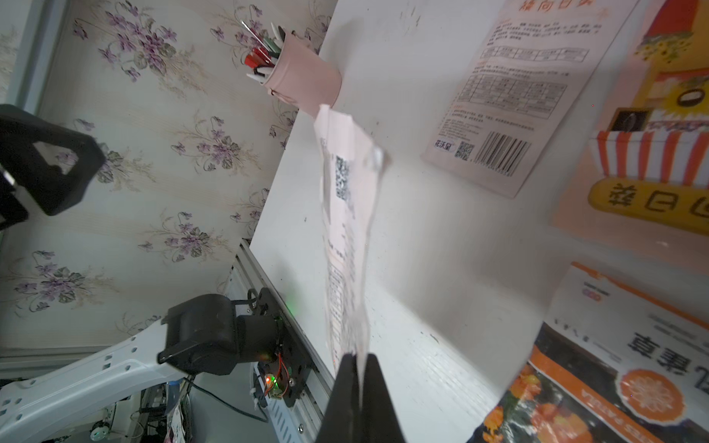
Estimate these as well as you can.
[request] From the camera, how far is the spot at (273, 256) in cm?
[reply] 51 cm
[request] Tell me the distance from the viewpoint to the spot at (398, 33). Report lengths in cm.
[reply] 38 cm
[request] Give me the range from the camera to the spot at (422, 413). Report lengths in cm.
[reply] 23 cm
[request] Distance, the spot at (422, 413) to the spot at (91, 217) in cm?
[reply] 64 cm
